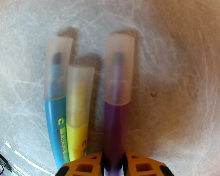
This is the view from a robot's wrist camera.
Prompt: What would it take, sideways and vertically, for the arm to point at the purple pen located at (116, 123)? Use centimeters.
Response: right: 0.1, up: 4.0

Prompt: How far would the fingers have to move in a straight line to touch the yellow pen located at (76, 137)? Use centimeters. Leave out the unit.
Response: 3.8

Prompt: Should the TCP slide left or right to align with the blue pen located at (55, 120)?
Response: left

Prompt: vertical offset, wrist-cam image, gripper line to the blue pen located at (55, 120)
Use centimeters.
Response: up: 3.9

